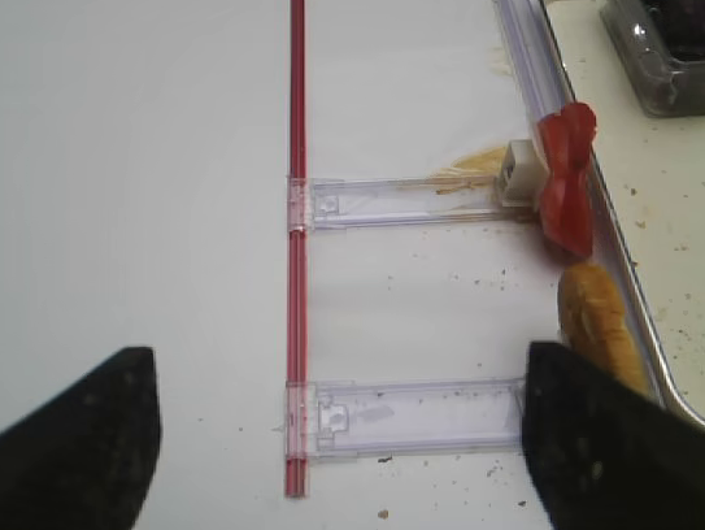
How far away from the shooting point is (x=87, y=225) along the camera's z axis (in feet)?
1.28

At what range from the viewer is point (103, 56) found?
0.47m

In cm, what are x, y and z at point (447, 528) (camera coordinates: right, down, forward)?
(4.4, 12.2, 30.3)

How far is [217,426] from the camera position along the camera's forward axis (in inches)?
12.82

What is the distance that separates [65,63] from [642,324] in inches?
16.80

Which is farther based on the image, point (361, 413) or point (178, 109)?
point (178, 109)

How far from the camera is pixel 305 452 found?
0.32 m

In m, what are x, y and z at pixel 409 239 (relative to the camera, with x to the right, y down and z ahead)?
(0.035, -0.015, 0.387)

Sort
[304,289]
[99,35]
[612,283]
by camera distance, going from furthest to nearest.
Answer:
1. [99,35]
2. [304,289]
3. [612,283]

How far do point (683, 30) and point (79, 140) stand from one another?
0.42 metres

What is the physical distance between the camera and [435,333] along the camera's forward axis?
354 mm

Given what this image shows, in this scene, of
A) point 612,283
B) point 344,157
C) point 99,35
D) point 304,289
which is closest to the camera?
point 612,283

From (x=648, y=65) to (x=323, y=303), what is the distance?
260mm

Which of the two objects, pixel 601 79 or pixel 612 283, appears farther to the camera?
pixel 601 79

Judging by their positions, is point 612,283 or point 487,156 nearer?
point 612,283

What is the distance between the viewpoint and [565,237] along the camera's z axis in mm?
349

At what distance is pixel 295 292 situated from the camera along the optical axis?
364 mm

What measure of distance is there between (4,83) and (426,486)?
40.1cm

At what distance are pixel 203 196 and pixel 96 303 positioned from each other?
0.300ft

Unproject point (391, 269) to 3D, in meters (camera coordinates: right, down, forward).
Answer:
(0.023, 0.003, 0.376)

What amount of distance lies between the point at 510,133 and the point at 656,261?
12.7 cm

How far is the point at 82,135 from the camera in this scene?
1.411ft

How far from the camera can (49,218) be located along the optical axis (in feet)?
1.29
